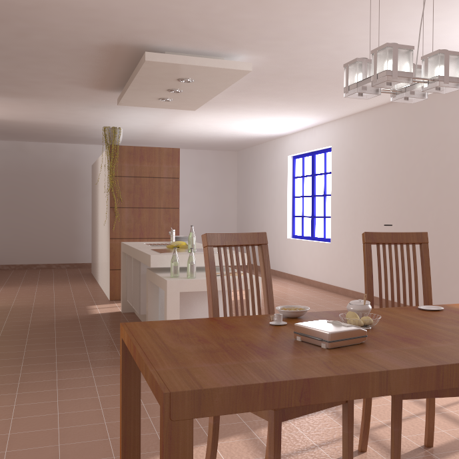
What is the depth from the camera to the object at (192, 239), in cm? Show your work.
Edges: (191, 225), (191, 252)
Actual size parallel to the image plane ≈ 23.0 cm
Size in the image = 252 − 225 = 27 px
Focal length ≈ 590 px
Distance = focal length × actual size ÷ size in the image = 590 × 23.0 ÷ 27 = 502.6 cm
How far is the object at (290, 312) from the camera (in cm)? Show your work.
Edges: (275, 309), (309, 309)
Actual size parallel to the image plane ≈ 13.4 cm
Size in the image = 309 − 275 = 34 px
Distance = focal length × actual size ÷ size in the image = 590 × 13.4 ÷ 34 = 232.5 cm
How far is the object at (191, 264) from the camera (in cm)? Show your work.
Edges: (191, 247), (191, 278)
Actual size parallel to the image plane ≈ 23.8 cm
Size in the image = 278 − 247 = 31 px
Distance = focal length × actual size ÷ size in the image = 590 × 23.8 ÷ 31 = 453.0 cm
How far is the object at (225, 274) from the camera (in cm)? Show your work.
Edges: (216, 274), (241, 274)
Actual size parallel to the image plane ≈ 20.3 cm
Size in the image = 241 − 216 = 25 px
Distance = focal length × actual size ÷ size in the image = 590 × 20.3 ÷ 25 = 479.1 cm
